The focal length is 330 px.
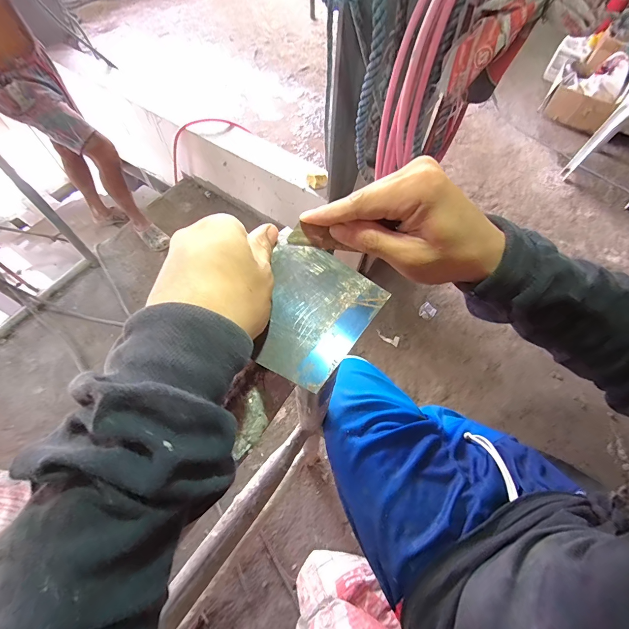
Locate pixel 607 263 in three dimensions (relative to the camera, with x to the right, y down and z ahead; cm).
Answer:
(145.8, -25.6, 162.8)

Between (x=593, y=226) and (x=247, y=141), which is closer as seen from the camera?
(x=247, y=141)

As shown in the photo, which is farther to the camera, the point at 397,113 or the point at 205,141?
the point at 205,141

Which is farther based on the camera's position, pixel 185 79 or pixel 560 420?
pixel 185 79

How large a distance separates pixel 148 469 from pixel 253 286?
0.310ft

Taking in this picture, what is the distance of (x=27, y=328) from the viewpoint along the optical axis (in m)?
1.441

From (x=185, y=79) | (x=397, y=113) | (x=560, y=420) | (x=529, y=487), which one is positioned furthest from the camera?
(x=185, y=79)

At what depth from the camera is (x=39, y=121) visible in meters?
1.202

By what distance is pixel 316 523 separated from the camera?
1169mm

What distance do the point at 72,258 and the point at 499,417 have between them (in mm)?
2259

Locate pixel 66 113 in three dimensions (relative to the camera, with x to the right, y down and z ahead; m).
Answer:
(-0.943, -0.764, 1.240)

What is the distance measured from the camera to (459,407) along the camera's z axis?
1362 mm

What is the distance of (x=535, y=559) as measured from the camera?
31.9cm

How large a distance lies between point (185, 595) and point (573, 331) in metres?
0.615

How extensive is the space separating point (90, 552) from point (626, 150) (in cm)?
300.3

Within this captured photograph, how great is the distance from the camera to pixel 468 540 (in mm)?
403

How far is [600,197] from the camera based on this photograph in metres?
1.820

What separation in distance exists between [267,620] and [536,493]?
3.396 feet

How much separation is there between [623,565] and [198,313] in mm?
316

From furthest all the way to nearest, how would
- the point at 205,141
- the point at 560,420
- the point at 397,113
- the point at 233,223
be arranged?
the point at 205,141 → the point at 560,420 → the point at 397,113 → the point at 233,223

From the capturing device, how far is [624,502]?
1150 millimetres

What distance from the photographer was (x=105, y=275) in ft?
5.053

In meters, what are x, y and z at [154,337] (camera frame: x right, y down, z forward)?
(-0.072, 0.010, 0.146)
